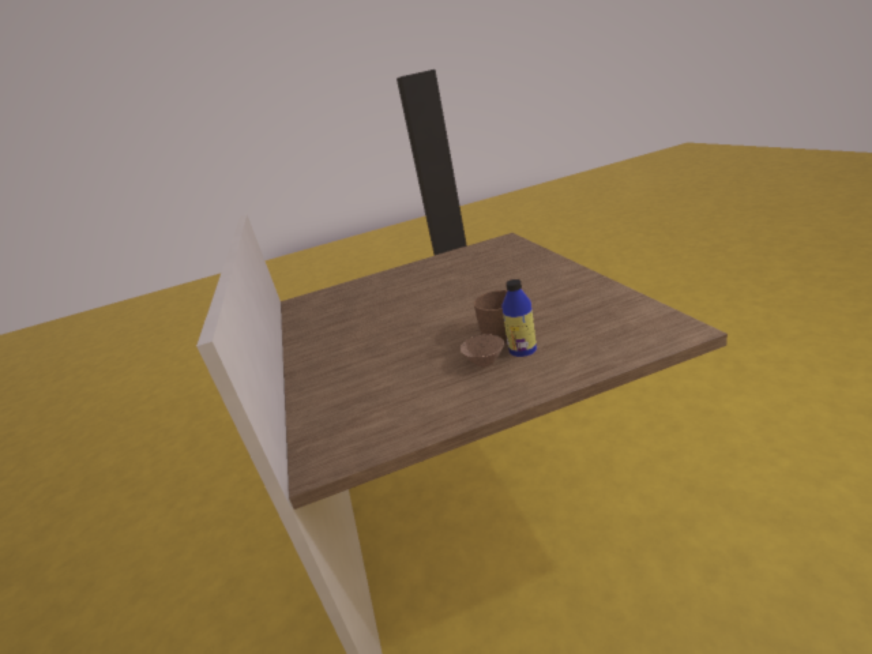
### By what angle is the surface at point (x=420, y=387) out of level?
0 deg

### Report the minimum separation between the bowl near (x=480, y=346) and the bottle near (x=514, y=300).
1.2 centimeters

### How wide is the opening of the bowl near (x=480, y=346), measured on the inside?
8.9 centimeters

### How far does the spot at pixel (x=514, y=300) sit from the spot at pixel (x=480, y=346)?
13.8 centimeters

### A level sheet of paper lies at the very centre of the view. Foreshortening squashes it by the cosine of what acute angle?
64 deg

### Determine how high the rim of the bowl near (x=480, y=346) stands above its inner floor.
3.6 centimeters

